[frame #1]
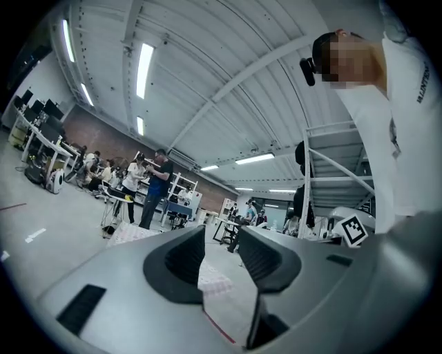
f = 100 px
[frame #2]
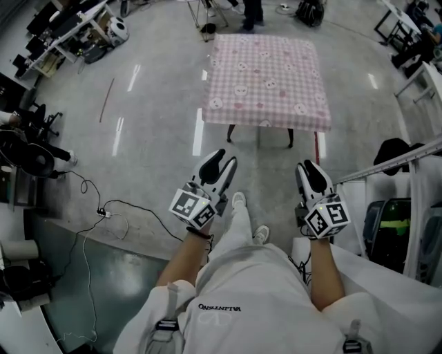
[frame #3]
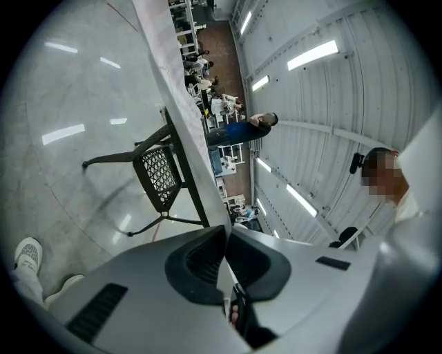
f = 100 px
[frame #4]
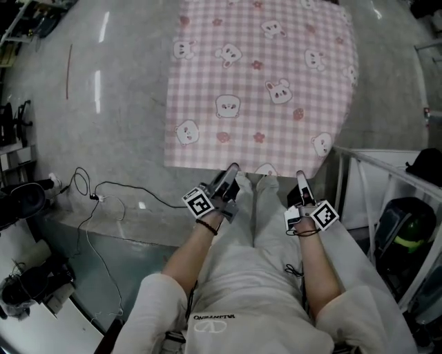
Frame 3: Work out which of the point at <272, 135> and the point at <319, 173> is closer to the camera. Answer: The point at <319, 173>
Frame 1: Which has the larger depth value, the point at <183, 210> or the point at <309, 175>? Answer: The point at <183, 210>
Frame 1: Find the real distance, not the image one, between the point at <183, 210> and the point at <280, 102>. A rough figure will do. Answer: Approximately 3.6 m
